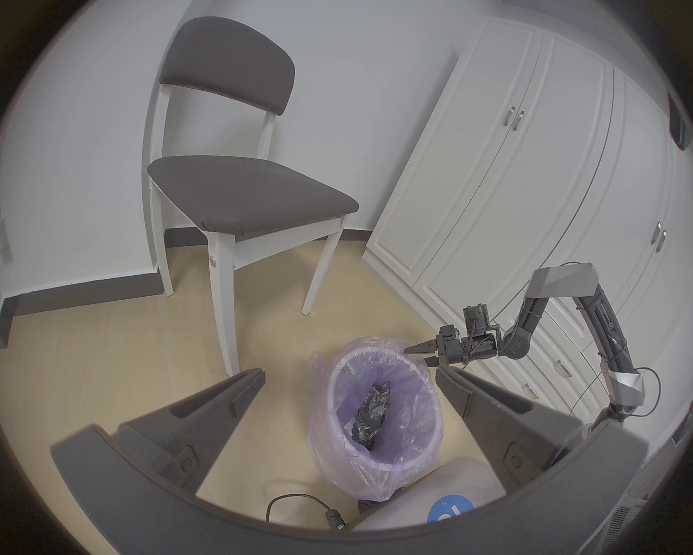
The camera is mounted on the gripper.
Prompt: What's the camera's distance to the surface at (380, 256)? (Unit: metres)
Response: About 1.097 metres

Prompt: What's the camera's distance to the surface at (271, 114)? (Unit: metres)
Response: About 0.442 metres

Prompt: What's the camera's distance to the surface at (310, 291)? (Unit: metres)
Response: About 0.623 metres

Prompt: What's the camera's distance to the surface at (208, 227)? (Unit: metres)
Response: About 0.164 metres

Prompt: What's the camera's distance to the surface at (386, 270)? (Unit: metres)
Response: About 1.101 metres

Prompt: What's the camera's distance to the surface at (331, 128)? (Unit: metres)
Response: About 0.724 metres

